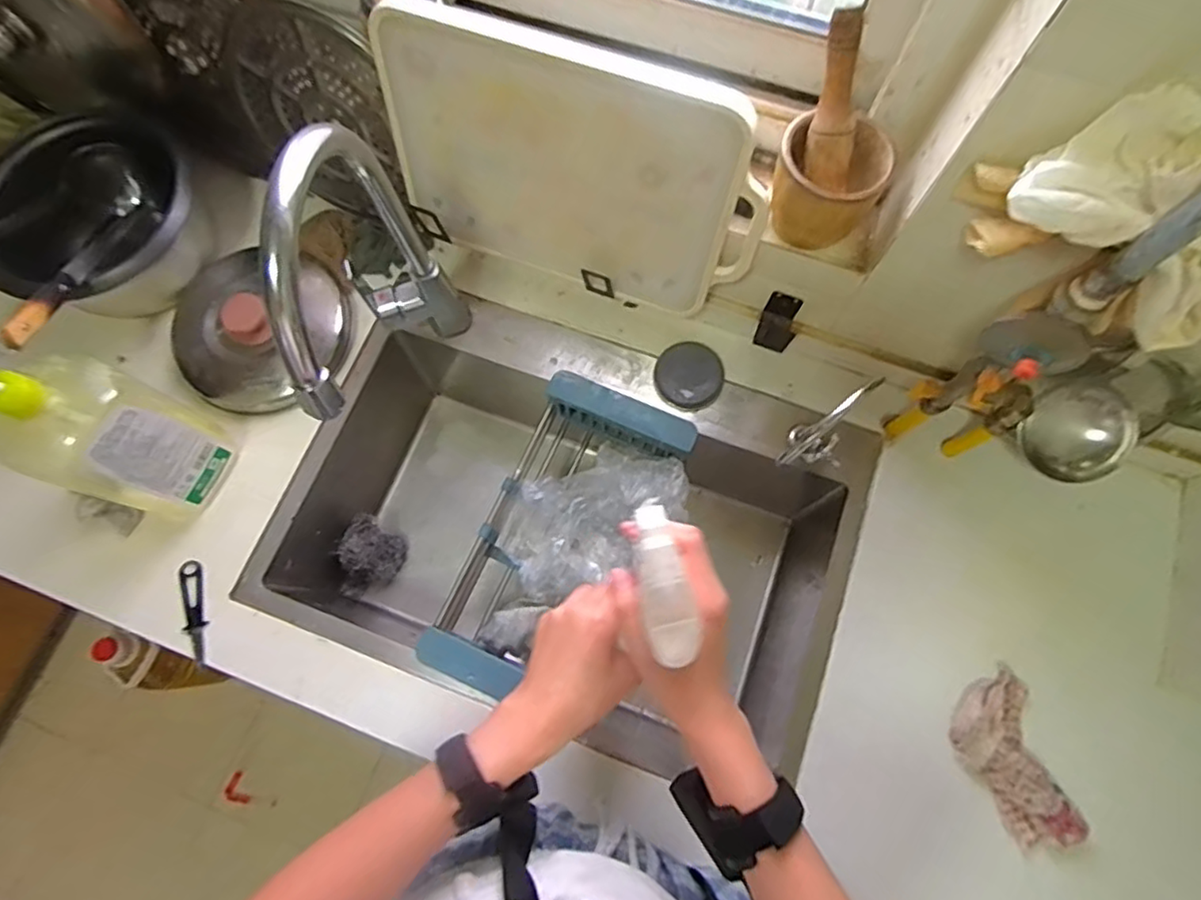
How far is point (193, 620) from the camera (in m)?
0.700
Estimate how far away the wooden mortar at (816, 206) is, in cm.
60.7
